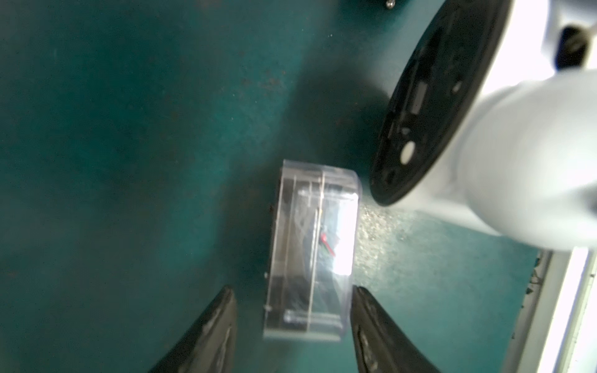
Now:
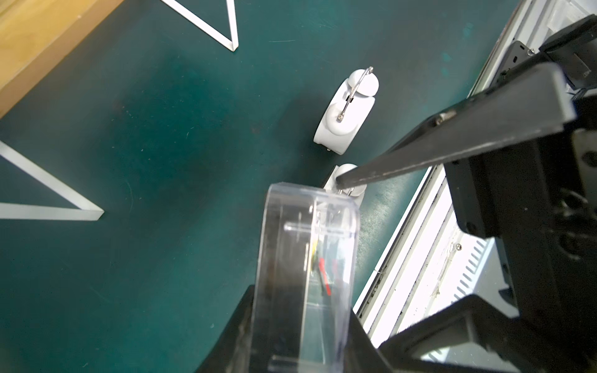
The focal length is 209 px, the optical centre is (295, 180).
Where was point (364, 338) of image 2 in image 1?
on the gripper
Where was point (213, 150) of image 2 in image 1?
[124, 78]
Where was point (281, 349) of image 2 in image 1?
moved
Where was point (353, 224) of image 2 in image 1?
moved
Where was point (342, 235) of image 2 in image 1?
moved
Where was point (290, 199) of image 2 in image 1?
moved
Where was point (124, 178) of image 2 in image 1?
out of view
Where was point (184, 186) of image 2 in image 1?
[82, 177]
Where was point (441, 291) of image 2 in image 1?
out of view
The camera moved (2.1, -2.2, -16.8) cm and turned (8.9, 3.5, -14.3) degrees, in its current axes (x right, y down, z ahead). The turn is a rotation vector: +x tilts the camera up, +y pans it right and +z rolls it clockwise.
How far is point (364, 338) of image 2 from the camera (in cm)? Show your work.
Match in image 1: it moves with the camera, so can't triangulate
Depth ≈ 6.7 cm
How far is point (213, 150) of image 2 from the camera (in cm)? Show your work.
Match in image 1: (124, 78)
Lens distortion: small, but non-square pixels can throw off triangulation
Depth ≈ 29.6 cm
